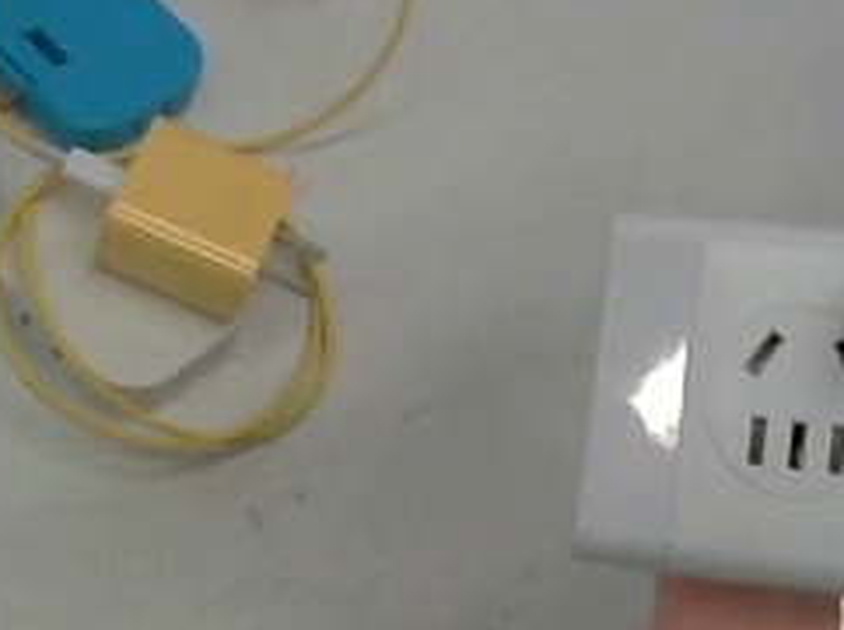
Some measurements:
(1) To push the white socket block at <751, 453> away from the yellow plug, should I put my hand on the left or right side of the white socket block at <751, 453>, as seen from the camera?
Solution: left
(2) If you slide a card upward over the picture from the bottom, which of the white socket block at <751, 453> or the yellow plug disappears later?
Solution: the yellow plug
(3) Passing an item from the spot of the yellow plug to the spot of the white socket block at <751, 453>, which image direction does it move: right or left?
Solution: right
(4) Ranking the objects by how close they appear to the image's bottom edge, closest first, does the yellow plug rank above the white socket block at <751, 453>?
Solution: no
